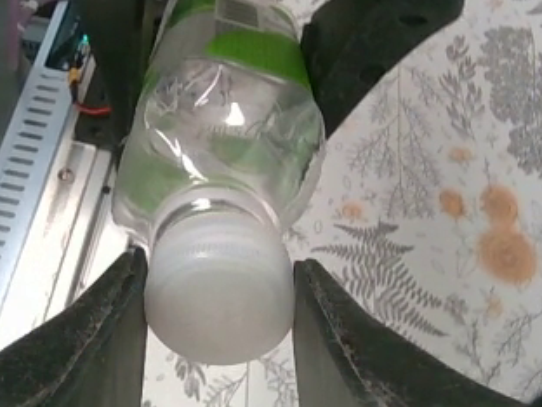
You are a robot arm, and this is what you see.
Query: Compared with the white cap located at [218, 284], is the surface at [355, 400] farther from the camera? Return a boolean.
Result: false
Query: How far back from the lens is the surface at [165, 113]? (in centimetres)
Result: 17.7
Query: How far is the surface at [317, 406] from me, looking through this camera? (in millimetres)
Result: 109
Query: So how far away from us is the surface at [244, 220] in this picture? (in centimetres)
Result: 14.6
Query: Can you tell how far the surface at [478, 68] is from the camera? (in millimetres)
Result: 600
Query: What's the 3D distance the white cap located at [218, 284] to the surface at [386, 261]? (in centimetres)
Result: 38.2
